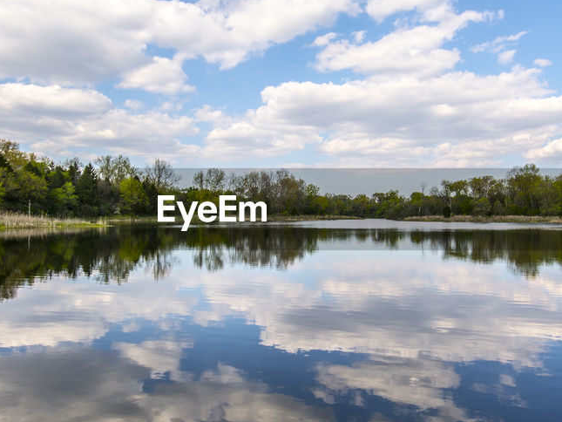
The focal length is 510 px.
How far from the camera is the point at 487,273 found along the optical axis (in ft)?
55.2

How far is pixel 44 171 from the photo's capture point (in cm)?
7701

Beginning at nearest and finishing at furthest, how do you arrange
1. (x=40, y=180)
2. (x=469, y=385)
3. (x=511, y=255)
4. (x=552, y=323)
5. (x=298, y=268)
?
(x=469, y=385) → (x=552, y=323) → (x=298, y=268) → (x=511, y=255) → (x=40, y=180)

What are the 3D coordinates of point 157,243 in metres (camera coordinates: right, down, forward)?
(-7.55, 2.03, 31.72)

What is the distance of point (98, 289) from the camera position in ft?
45.6

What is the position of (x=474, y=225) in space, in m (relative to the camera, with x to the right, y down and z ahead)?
(25.54, 1.93, 66.21)

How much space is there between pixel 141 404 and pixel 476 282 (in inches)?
460

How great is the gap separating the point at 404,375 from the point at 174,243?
26342 mm

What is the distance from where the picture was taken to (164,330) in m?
9.26

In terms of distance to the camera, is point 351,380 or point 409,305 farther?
point 409,305

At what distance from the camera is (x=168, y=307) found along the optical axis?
1130 centimetres

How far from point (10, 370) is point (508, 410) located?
6368 millimetres

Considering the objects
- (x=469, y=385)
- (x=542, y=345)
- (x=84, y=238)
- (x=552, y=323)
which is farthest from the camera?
(x=84, y=238)

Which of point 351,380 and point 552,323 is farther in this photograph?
point 552,323

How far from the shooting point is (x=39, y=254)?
24183 mm

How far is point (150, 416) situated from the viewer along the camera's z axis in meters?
5.52

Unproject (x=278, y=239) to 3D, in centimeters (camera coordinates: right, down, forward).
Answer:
(-12, 207, 3685)

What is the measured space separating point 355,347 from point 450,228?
4979cm

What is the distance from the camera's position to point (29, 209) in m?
60.8

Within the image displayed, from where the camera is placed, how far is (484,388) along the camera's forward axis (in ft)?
20.4

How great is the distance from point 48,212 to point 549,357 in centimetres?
6873

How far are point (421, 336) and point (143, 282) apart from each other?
29.4 feet

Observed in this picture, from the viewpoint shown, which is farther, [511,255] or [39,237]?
[39,237]
